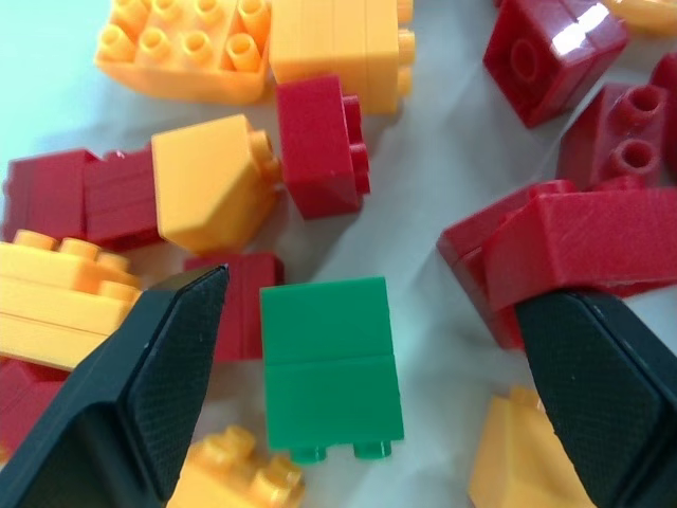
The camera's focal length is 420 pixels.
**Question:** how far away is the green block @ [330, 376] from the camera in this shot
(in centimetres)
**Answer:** Around 9.6 centimetres.

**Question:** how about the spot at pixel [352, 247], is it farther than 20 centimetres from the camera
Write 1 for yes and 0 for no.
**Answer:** 0

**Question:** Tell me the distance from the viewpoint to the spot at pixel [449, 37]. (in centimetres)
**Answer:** About 14.5 centimetres.

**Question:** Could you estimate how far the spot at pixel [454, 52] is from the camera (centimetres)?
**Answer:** It's about 14.3 centimetres away.

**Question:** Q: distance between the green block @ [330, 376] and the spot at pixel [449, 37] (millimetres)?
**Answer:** Roughly 122 millimetres.

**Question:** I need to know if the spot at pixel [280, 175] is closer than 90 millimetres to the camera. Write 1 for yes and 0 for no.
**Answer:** 0

